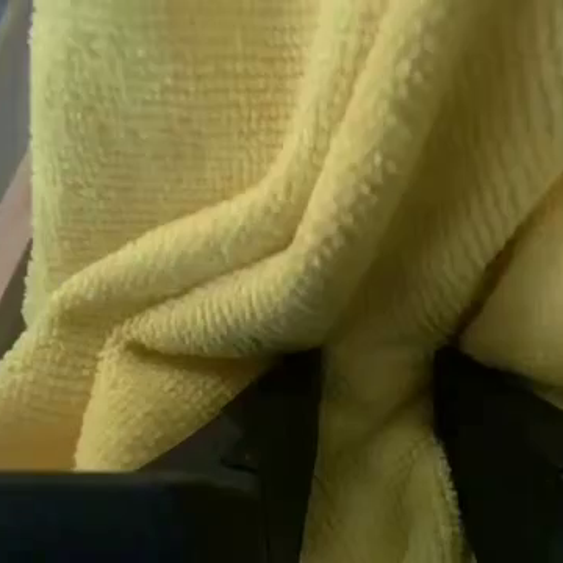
Input: Before approaching the yellow towel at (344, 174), how far must I move horizontally and vertically to be lined up? Answer in a sentence.
Output: Move 0.9 cm left and 4.6 cm up.
